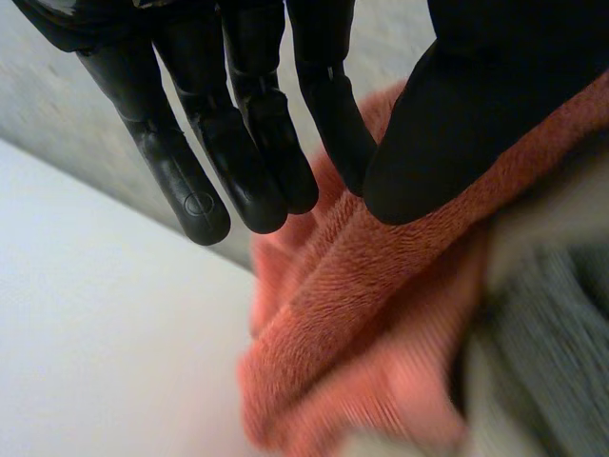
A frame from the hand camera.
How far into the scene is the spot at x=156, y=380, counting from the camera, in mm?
414 mm from the camera.
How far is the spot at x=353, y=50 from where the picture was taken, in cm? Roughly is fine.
Estimated at 45 cm.
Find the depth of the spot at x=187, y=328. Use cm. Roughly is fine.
The depth is 44 cm.
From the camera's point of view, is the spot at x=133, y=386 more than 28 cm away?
Yes
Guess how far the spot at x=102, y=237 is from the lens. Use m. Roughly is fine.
Its depth is about 0.46 m.
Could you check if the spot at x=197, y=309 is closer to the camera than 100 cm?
Yes
